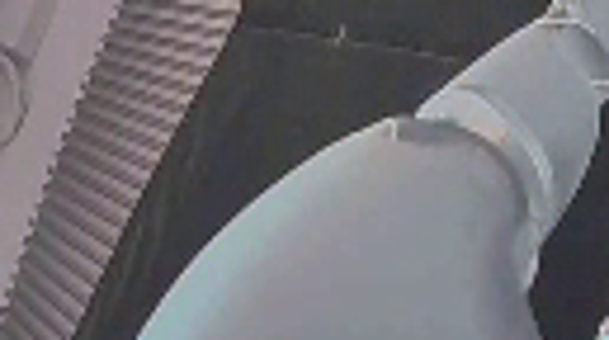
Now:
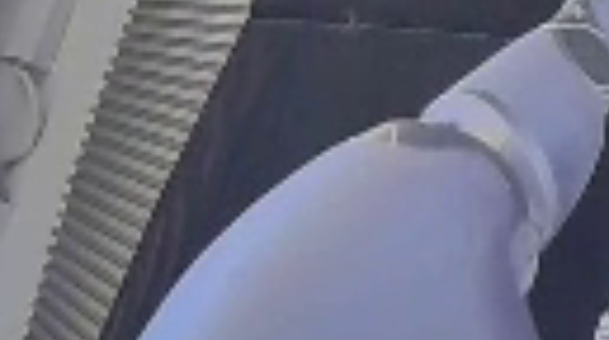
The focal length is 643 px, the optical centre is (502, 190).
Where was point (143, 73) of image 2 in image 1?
[128, 70]
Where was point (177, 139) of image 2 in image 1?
[158, 139]
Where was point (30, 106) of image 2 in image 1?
[12, 93]
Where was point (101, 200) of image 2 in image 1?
[80, 195]
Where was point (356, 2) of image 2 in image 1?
[345, 17]
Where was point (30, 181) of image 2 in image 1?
[8, 170]
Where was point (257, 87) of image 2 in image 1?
[243, 94]
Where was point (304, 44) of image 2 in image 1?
[292, 55]
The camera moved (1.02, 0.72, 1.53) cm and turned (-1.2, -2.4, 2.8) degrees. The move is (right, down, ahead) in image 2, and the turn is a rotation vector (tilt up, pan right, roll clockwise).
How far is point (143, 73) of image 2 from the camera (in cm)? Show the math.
Match in image 1: (128, 70)
Lens distortion: too large to triangulate
Depth by eye ≈ 127.6 cm
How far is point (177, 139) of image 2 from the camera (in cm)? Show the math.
Match in image 1: (158, 139)
Lens distortion: too large to triangulate
Depth by eye ≈ 116.4 cm
